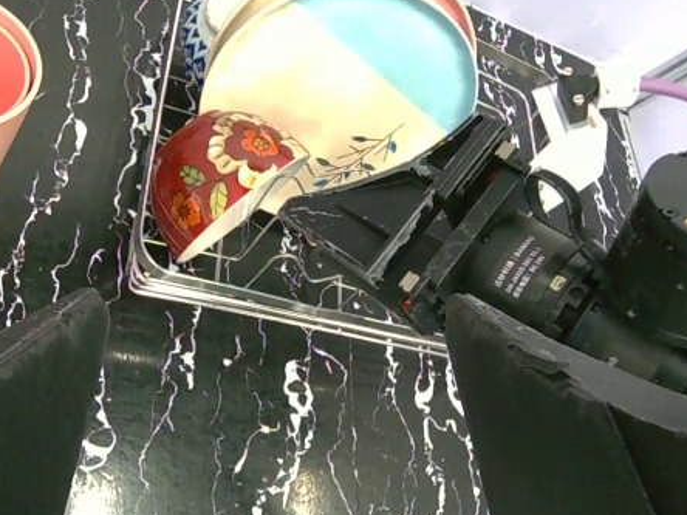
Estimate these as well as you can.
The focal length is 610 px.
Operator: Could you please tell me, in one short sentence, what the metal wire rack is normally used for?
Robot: It is normally used for holding dishes while they drain and dry.
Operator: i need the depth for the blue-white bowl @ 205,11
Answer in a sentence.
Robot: In camera coordinates, the blue-white bowl @ 205,11 has a depth of 44 centimeters.
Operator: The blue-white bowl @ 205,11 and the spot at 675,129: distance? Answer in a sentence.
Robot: The Euclidean distance from the blue-white bowl @ 205,11 to the spot at 675,129 measures 80 centimeters.
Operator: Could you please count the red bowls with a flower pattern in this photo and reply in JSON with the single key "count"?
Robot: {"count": 1}
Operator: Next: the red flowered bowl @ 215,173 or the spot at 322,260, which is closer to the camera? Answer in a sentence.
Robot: Depth-wise, of the red flowered bowl @ 215,173 and the spot at 322,260, the nearer is the red flowered bowl @ 215,173.
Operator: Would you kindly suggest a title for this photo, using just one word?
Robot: Dishes
